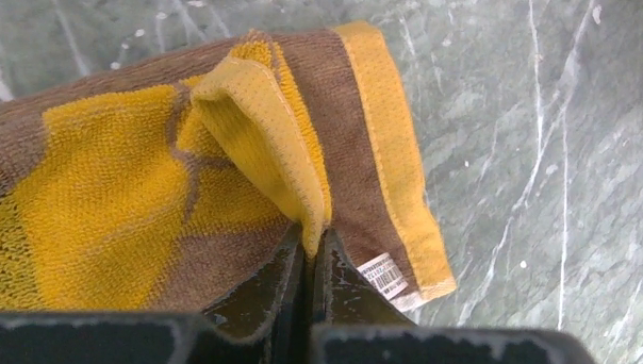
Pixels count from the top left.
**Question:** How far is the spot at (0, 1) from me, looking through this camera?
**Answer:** 13.2 cm.

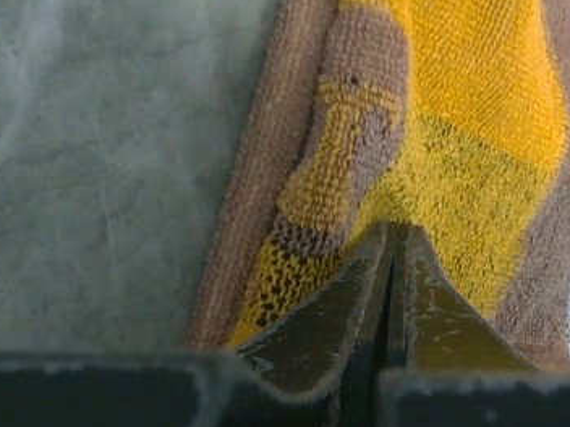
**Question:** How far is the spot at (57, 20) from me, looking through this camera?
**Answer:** 10.6 cm.

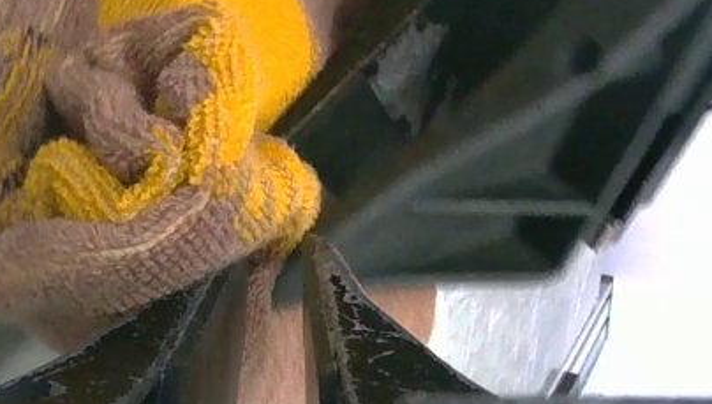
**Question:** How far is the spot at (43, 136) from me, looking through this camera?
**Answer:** 12.3 cm.

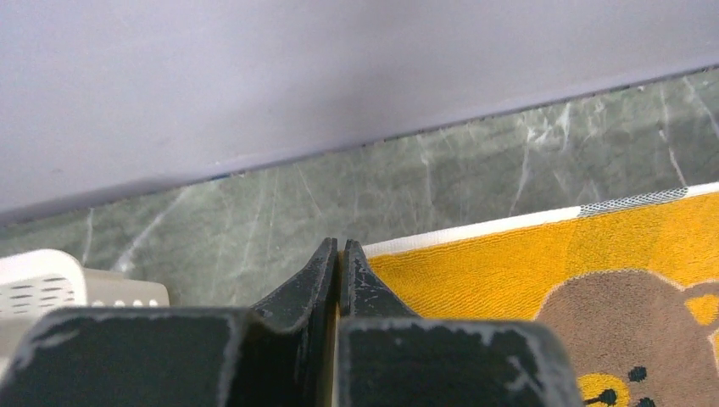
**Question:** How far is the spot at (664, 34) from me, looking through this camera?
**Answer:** 21.0 cm.

